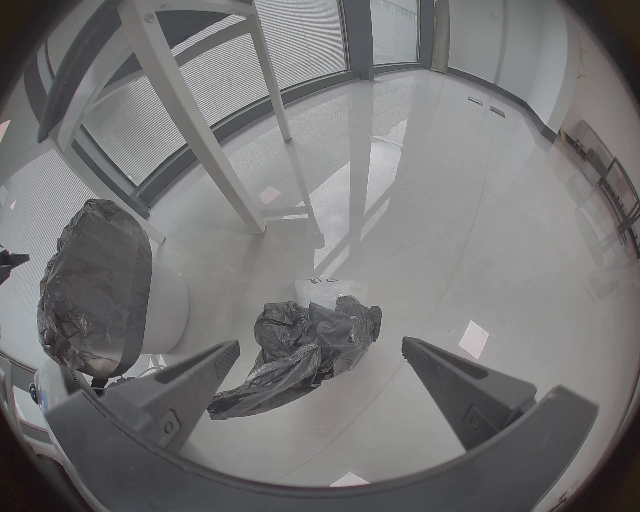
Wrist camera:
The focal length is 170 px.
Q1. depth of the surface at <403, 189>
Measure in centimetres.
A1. It's about 33.4 cm away.

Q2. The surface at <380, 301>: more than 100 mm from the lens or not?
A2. yes

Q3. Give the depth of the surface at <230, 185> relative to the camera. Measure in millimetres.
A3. It's about 228 mm away.

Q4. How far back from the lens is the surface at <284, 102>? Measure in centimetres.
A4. Looks like 62.6 cm.

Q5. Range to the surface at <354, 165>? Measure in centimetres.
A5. Somewhere near 38.6 cm.

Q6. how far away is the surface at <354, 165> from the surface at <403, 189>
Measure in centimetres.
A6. Approximately 13.3 cm.

